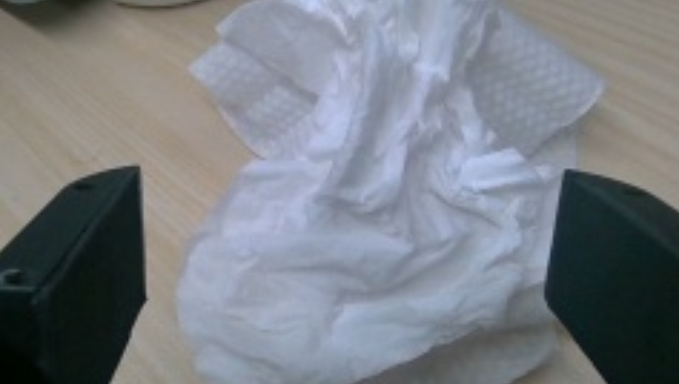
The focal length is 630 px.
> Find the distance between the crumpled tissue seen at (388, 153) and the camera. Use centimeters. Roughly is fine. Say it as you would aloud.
Fifteen centimetres.
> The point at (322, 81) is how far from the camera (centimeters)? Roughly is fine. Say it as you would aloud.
Eighteen centimetres.
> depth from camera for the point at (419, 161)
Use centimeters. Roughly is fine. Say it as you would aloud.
Fifteen centimetres.
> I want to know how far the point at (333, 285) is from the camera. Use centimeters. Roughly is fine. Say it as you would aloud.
Fourteen centimetres.
